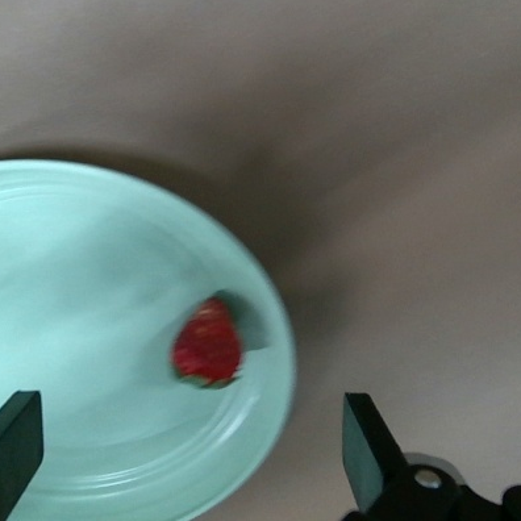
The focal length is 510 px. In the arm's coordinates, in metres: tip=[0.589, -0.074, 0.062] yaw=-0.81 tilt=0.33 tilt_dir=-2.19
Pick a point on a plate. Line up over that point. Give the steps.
Plate: at (66, 246)
Spot straight below the gripper: (192, 295)
Offset right in the image ~ -0.051 m
Offset up in the image ~ 0.026 m
Image right, in the arm's axes = (cos(yaw), sin(yaw)) = (cos(-0.81), sin(-0.81)) = (0.689, -0.724)
Image up, in the arm's axes = (-sin(yaw), cos(yaw)) = (0.724, 0.689)
Move = offset right * image right + offset up * image up = -0.051 * (0.689, -0.724) + 0.026 * (0.724, 0.689) = (-0.016, 0.055) m
New position = tip + move = (0.589, -0.074) + (-0.016, 0.055) = (0.573, -0.019) m
Distance to move = sqrt((-0.016)**2 + 0.055**2) = 0.057 m
Already lined up (within 0.02 m)? 0.057 >= 0.02, so no
